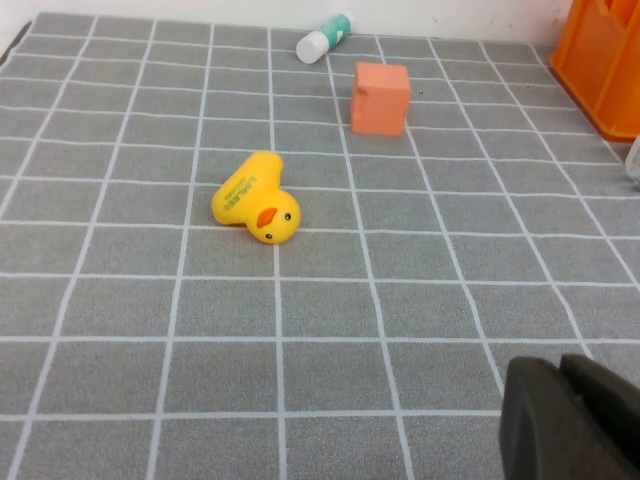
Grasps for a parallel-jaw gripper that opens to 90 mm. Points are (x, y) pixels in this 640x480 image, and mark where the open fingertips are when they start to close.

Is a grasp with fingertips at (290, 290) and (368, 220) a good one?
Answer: No

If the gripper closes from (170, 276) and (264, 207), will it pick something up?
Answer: No

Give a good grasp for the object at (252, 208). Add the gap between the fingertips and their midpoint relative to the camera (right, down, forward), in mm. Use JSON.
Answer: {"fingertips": [[193, 215], [318, 221]], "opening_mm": 68, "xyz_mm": [-33, -17, 331]}

